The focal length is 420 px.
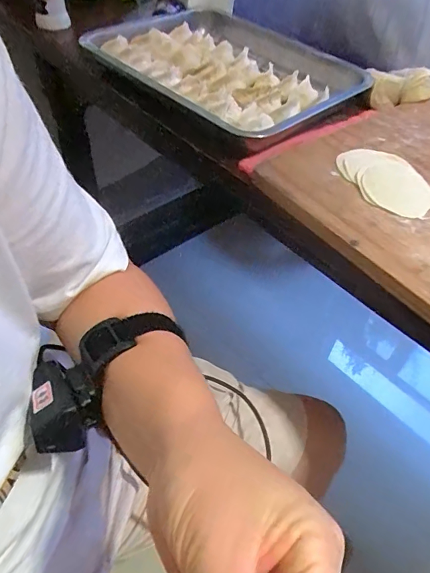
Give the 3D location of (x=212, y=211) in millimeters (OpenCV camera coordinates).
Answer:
(-7, -245, 1395)

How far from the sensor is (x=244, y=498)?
0.553ft

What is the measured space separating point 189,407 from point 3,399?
0.407 feet

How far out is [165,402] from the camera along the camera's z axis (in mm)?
228

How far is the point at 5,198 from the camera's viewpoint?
239mm

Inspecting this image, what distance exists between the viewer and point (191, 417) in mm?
215

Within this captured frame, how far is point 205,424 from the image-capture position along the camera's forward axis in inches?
8.23

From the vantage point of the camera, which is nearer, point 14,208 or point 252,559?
point 252,559

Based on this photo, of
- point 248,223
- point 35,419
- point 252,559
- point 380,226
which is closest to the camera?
point 252,559

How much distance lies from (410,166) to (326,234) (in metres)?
0.153

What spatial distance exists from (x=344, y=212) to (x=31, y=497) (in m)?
0.364

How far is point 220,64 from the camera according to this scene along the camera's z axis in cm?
64.3

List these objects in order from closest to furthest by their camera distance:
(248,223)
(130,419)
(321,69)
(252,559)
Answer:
(252,559) < (130,419) < (321,69) < (248,223)

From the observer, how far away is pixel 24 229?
25.7 centimetres

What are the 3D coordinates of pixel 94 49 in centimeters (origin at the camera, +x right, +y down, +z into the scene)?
(-16.8, -33.0, 60.4)

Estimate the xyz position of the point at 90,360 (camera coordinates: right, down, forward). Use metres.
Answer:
(-0.082, 0.049, 0.282)

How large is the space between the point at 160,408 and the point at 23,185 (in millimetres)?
151

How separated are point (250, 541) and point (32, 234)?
0.684 ft

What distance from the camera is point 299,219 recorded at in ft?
1.399

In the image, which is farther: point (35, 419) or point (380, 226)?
point (380, 226)

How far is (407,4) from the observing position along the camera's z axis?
65.9cm

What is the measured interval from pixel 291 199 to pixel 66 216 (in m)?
0.227

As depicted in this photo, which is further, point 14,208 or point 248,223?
point 248,223
